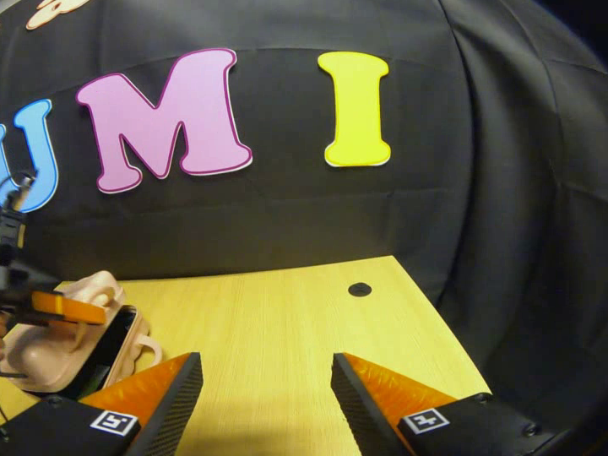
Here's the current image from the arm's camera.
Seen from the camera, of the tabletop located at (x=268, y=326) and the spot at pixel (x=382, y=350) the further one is the tabletop located at (x=268, y=326).
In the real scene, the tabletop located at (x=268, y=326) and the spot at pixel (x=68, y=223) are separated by 604mm, point to point.
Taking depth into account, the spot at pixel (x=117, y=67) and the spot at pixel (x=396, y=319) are 866mm apart.
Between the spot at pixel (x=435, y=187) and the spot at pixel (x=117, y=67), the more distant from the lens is the spot at pixel (x=435, y=187).
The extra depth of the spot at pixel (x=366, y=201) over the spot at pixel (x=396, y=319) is 144mm.
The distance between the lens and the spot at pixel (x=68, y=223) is 518mm.
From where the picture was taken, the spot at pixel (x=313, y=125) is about 549mm away.
